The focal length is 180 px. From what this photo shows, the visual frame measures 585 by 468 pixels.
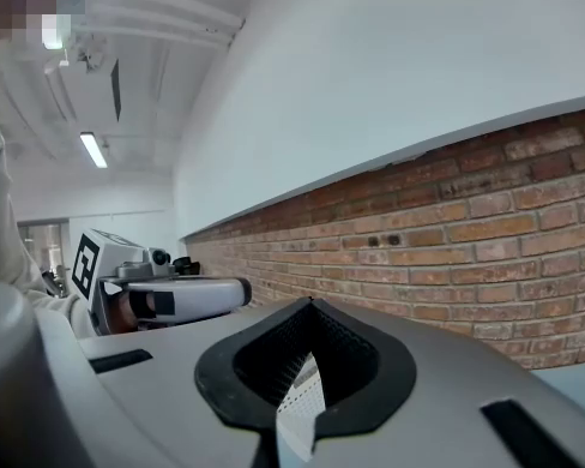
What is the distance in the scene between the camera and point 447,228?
0.382m

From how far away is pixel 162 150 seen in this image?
284.1 centimetres

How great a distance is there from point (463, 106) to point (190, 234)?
9.654 feet

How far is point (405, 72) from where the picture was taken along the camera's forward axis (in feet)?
0.871

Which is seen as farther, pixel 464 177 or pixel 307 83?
pixel 307 83

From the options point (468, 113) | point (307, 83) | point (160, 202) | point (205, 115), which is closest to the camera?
point (468, 113)

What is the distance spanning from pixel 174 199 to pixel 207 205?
2.652m

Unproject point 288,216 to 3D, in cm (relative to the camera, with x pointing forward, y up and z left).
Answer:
(88.6, 8.4, 2.1)

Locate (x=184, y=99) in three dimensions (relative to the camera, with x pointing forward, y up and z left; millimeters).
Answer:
(1785, 1666, 1446)

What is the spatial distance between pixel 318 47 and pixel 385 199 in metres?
0.571

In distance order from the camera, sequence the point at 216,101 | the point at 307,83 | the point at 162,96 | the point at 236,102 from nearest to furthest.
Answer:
the point at 307,83, the point at 236,102, the point at 216,101, the point at 162,96

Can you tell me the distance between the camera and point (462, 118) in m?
0.215

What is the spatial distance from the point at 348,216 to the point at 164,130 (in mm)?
3186

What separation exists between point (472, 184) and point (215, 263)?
7.334 ft

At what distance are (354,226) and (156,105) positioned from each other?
111.04 inches

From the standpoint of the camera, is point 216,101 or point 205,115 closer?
point 216,101

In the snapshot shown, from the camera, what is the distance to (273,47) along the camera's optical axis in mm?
588

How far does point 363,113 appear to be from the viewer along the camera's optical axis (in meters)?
0.371

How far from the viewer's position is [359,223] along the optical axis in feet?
1.949

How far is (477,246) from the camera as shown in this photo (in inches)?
12.88

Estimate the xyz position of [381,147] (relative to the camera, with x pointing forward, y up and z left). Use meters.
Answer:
(0.359, 0.200, -0.207)

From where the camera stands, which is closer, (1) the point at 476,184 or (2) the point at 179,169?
(1) the point at 476,184

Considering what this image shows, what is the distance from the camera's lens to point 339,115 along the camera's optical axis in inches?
16.73
